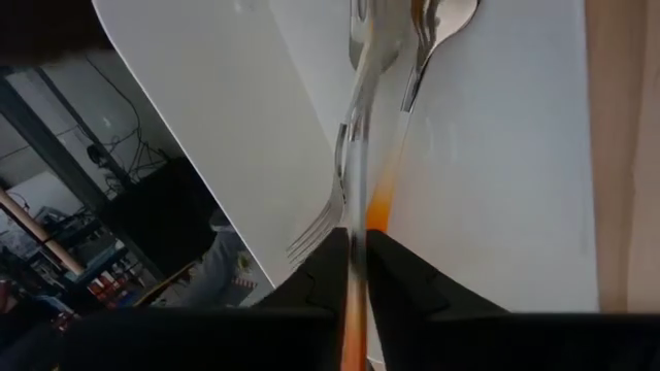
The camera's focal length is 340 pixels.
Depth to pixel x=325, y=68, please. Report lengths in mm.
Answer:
Roughly 174 mm
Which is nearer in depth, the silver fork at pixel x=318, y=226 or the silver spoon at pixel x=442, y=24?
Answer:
The silver spoon
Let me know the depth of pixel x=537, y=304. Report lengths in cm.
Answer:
Roughly 19.6 cm
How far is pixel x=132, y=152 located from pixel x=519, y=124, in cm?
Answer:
Roughly 265.2 cm
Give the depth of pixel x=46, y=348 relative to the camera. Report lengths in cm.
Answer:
Roughly 201.6 cm
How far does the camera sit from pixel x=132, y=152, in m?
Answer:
Roughly 2.329 m
